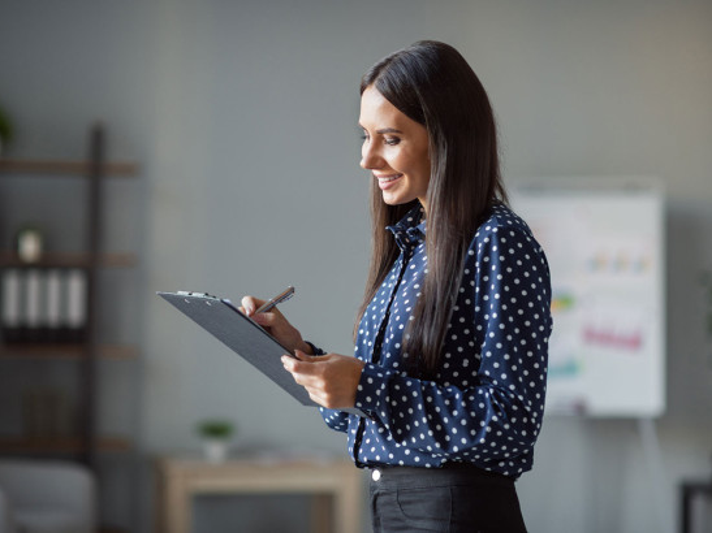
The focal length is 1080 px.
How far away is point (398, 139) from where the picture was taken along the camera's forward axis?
59.2 inches

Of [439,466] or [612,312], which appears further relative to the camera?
[612,312]

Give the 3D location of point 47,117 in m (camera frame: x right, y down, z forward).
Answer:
(-1.38, -0.67, 4.82)

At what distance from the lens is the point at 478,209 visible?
1.45m

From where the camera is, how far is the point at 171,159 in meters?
4.91

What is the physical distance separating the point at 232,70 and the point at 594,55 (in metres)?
1.71

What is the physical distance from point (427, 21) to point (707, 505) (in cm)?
265

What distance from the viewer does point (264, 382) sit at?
194 inches

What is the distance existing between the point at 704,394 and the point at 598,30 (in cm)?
180

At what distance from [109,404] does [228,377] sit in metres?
0.54

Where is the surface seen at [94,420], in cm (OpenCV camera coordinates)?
(-112, 66, 463)

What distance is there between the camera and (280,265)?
196 inches

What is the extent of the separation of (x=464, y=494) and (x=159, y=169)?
3.70 metres

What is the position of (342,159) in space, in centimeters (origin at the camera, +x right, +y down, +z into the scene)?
(-6, -50, 500)

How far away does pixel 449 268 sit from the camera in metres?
1.42

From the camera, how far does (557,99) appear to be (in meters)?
5.12

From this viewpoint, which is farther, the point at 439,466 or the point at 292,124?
the point at 292,124

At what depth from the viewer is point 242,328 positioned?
4.80 ft

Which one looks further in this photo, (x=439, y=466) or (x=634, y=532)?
(x=634, y=532)

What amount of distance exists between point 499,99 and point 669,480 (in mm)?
1961

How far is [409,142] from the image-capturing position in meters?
1.49
